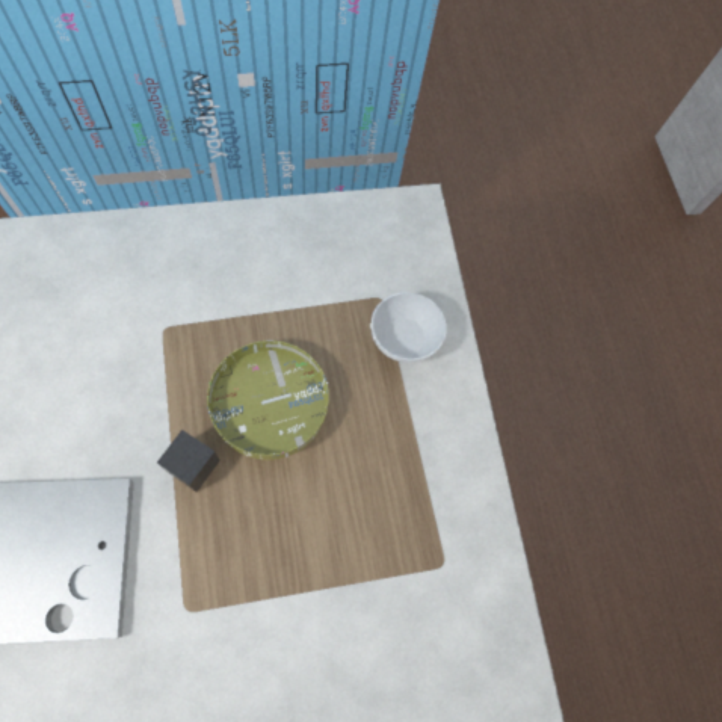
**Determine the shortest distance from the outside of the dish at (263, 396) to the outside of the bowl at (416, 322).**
~7 centimetres

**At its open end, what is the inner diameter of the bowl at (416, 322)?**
~9 centimetres

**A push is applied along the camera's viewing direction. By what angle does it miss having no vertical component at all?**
~67 deg

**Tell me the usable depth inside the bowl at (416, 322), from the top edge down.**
~3 centimetres

